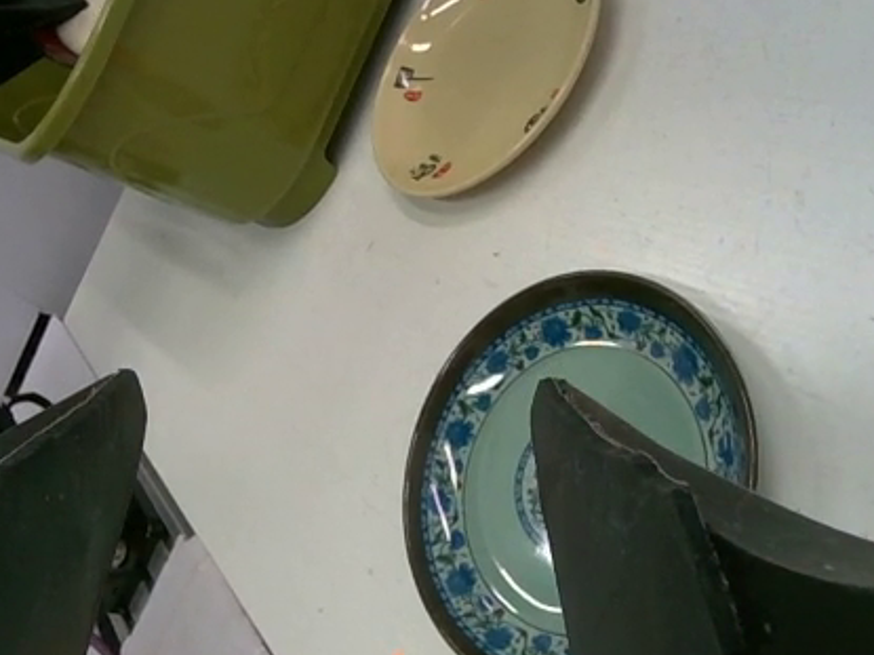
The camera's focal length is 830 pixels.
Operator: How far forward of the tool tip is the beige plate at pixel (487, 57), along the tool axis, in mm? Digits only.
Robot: 291
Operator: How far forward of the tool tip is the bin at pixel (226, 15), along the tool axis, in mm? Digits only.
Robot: 312
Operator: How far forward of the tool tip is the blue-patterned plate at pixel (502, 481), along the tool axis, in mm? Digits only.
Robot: 70
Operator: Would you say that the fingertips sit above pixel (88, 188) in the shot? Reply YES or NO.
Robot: NO
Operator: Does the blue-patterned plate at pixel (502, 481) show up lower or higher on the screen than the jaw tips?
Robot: lower
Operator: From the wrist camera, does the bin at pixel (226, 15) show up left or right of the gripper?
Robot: left
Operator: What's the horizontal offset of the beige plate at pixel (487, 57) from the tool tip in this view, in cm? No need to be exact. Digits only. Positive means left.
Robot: -7
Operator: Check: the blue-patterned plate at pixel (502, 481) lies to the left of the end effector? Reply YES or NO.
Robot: NO
